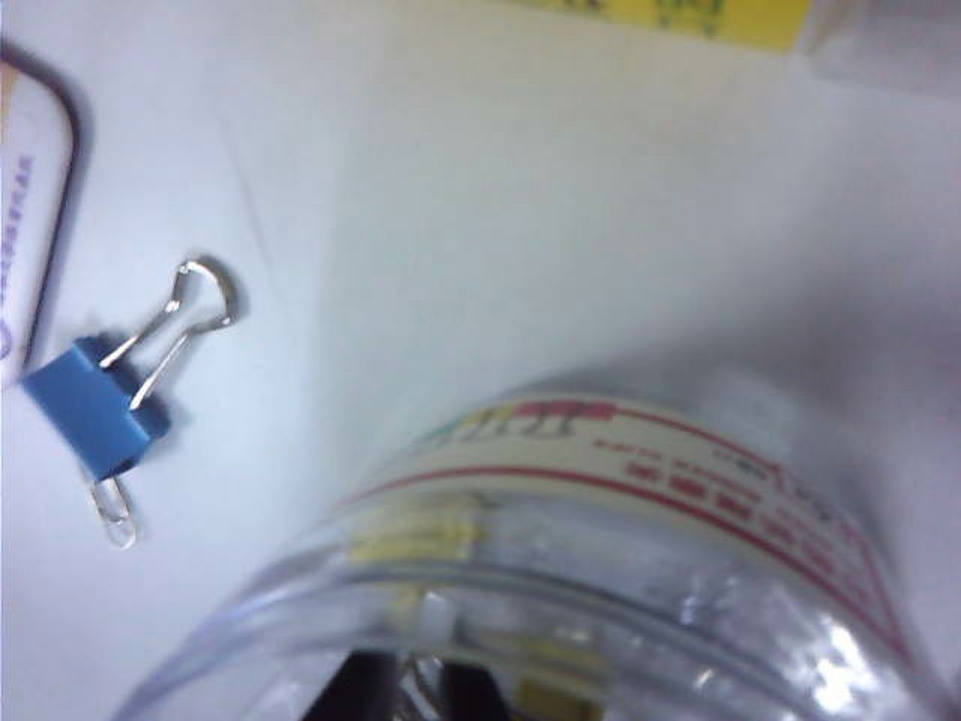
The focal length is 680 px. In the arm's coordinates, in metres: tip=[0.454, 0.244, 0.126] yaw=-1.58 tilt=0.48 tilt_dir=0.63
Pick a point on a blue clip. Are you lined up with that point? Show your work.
Blue clip: at (92, 397)
Going straight down, the gripper lands at: (494, 534)
Gap right in the image ≈ -0.082 m
Gap up in the image ≈ 0.020 m
Image right, in the arm's axes = (cos(yaw), sin(yaw)) = (cos(-1.58), sin(-1.58)) = (-0.009, -1.000)
Image up, in the arm's axes = (-sin(yaw), cos(yaw)) = (1.000, -0.009)
Move = gap right × image right + gap up × image up = -0.082 × (-0.009, -1.000) + 0.020 × (1.000, -0.009) = (0.021, 0.082) m
Goal = tip + move = (0.454, 0.244) + (0.021, 0.082) = (0.475, 0.326) m
Length of the move = √(0.021² + 0.082²) = 0.085 m
Lined up (within 0.02 m)? 0.085 ≥ 0.02, so no
